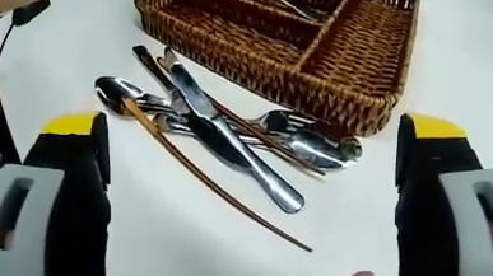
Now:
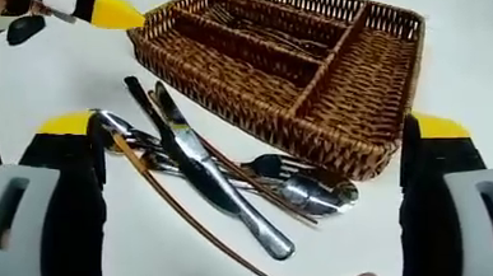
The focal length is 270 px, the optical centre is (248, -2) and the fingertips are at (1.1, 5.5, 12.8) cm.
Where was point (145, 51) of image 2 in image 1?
[153, 19]
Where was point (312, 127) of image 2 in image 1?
[317, 81]
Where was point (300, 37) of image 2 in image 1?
[300, 5]
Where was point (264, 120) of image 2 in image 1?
[270, 79]
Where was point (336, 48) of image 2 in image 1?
[336, 12]
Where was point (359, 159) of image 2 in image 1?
[362, 113]
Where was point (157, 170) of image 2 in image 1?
[169, 132]
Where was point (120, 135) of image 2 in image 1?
[131, 99]
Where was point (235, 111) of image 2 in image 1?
[242, 72]
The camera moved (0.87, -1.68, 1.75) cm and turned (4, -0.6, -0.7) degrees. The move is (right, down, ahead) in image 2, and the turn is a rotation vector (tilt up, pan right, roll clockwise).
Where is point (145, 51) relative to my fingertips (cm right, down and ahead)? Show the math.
Match in image 1: (153, 19)
Lens distortion: too large to triangulate
Estimated depth ≈ 32.1 cm
Right of the camera ≈ -13.1 cm
Down from the camera ≈ 6.8 cm
Offset = (right, down, depth) − fingertips = (-13.1, 6.8, 32.1) − (1.1, 5.5, 12.8) = (-14.2, 1.3, 19.3) cm
If I closed now, would that point be between the fingertips? no
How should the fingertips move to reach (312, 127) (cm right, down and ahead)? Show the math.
Match in image 1: (317, 81)
Lens distortion: too large to triangulate
Estimated depth ≈ 19.4 cm
Right of the camera ≈ 5.1 cm
Down from the camera ≈ 10.4 cm
Offset = (right, down, depth) − fingertips = (5.1, 10.4, 19.4) − (1.1, 5.5, 12.8) = (4.0, 4.9, 6.6) cm
If I closed now, would that point be between the fingertips? no
